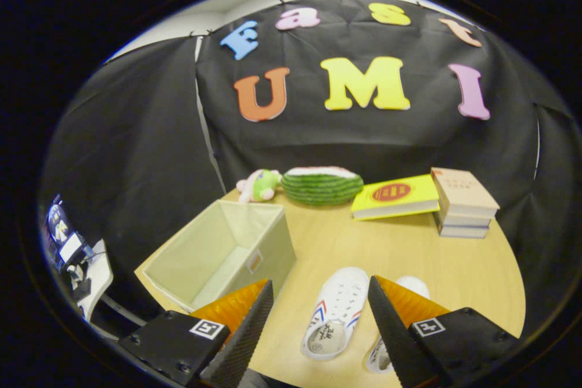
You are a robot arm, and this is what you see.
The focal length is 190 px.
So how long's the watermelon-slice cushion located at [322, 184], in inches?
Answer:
Roughly 11.3 in.
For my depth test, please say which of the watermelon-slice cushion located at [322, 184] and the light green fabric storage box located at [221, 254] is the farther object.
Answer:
The watermelon-slice cushion.
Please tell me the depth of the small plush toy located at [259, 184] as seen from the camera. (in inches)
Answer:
Roughly 26.9 in.
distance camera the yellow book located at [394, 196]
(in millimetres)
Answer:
Roughly 551 mm.
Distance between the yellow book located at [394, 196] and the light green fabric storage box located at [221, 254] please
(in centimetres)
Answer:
Roughly 54.4 cm.
